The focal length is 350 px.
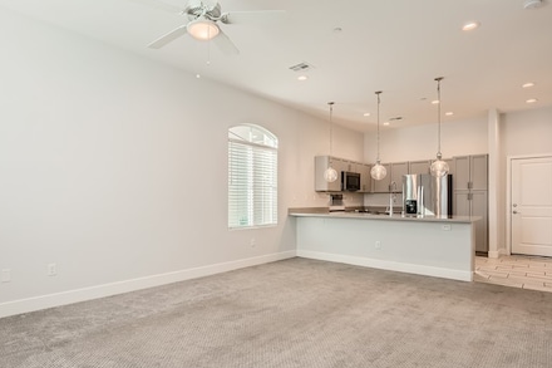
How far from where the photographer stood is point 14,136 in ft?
10.9

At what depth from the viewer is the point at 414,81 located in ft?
18.9

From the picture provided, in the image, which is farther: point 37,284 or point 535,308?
point 535,308

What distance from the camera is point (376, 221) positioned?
6.28 m

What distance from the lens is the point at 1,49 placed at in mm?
3264

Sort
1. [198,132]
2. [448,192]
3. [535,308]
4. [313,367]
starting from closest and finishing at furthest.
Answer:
[313,367] → [535,308] → [198,132] → [448,192]

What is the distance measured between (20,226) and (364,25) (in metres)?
4.21

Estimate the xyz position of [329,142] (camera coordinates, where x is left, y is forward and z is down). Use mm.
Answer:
(-1228, 8499, -974)

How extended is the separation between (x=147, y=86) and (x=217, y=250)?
269 cm

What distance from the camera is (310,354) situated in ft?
8.72

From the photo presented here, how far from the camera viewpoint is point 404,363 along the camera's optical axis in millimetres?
2571

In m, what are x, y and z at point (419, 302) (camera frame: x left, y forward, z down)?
(-1.66, 4.18, 1.39)

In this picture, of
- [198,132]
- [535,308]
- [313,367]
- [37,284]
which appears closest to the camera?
[313,367]

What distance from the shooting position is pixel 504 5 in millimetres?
3642

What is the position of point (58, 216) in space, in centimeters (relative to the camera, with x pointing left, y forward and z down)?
(243, 361, 37)

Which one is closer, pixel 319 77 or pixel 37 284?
pixel 37 284

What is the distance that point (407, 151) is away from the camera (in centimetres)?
924

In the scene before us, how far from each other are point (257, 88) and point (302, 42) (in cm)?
184

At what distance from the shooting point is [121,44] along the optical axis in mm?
4155

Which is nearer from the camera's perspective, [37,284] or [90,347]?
[90,347]

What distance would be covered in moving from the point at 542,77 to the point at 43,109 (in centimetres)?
688

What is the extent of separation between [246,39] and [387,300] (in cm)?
350

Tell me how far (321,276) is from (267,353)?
281 centimetres
